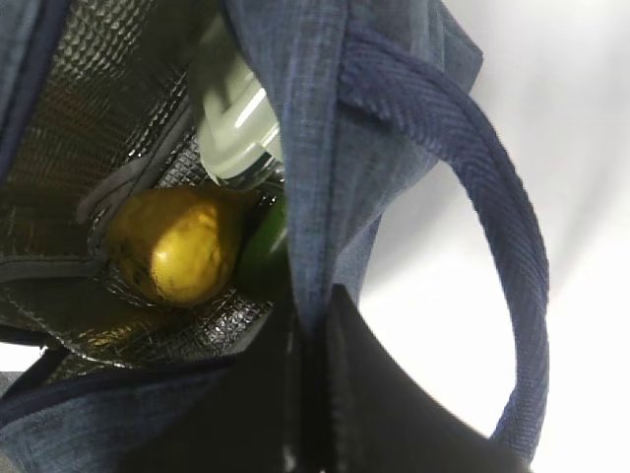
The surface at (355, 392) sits 7.4 cm from the camera.
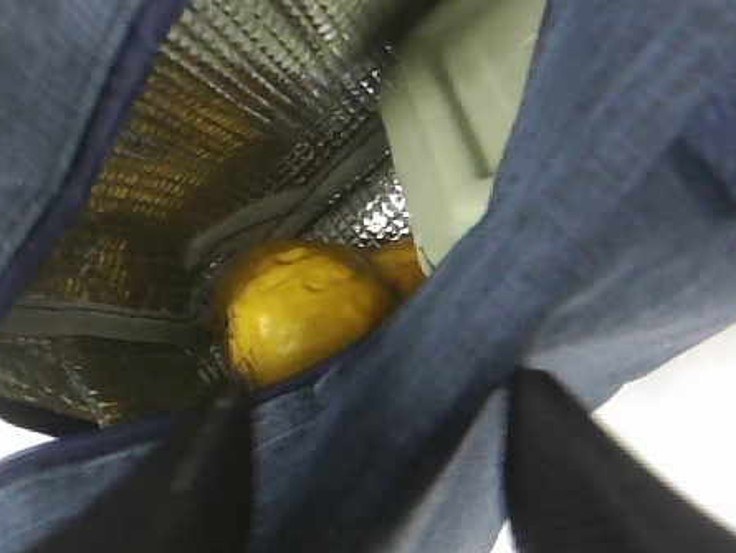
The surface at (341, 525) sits 11.6 cm from the camera.
